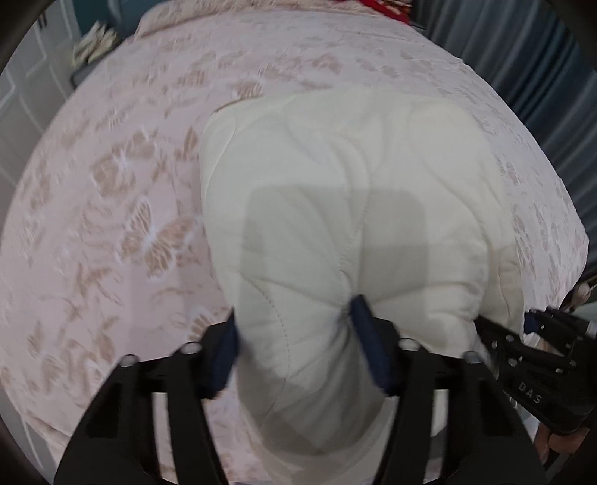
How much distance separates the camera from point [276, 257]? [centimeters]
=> 11.3cm or so.
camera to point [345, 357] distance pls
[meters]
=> Estimated at 0.107m.
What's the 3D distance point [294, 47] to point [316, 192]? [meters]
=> They're about 0.574m apart.
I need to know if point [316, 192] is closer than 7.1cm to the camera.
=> nope
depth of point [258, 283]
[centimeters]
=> Approximately 10.8cm.
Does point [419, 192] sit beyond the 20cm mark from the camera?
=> nope
